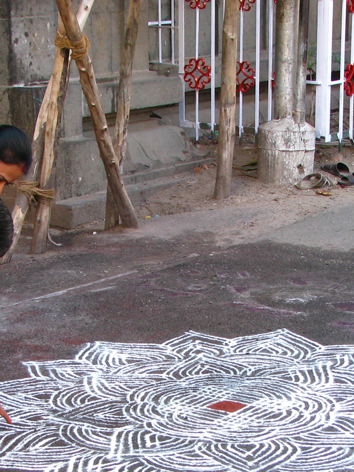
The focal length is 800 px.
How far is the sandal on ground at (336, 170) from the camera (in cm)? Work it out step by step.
Edges: (320, 165), (350, 173)
Real span ≈ 25.0 cm
Span in pixels = √((350 − 320)² + (173 − 165)²) = 31 px
Distance from the camera = focal length × real span / span in pixels = 800 × 25.0 / 31 = 645.2 cm
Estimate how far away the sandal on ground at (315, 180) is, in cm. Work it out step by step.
Edges: (295, 187), (332, 179)
Real span ≈ 30.0 cm
Span in pixels = √((332 − 295)² + (187 − 179)²) = 38 px
Distance from the camera = focal length × real span / span in pixels = 800 × 30.0 / 38 = 631.6 cm
